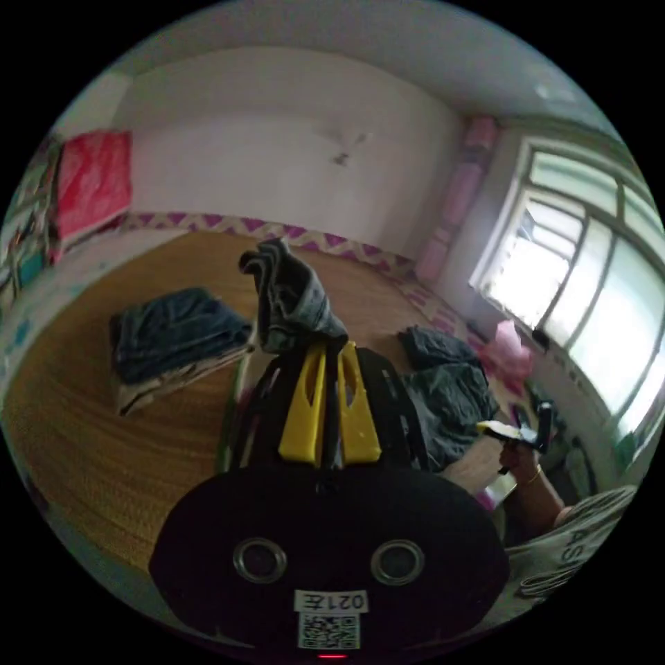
How much is the distance from pixel (366,218) to pixel (228,270), in m? Just the number. 1.69
Looking at this photo, what's the depth of pixel (343,253), in m? Just the number. 2.20
Is pixel (226,313) farther from the camera than pixel (366,218), or is it the other way around? pixel (366,218)
Pixel (224,357) and pixel (236,214): which one is nearer to the camera? pixel (224,357)
the depth at pixel (284,215), in m? Just the number. 1.80
distance from camera to pixel (228,270), in m? Just the number. 1.03
how far between pixel (224,357) and pixel (236,214)
(Unit: m) Just the number. 1.92
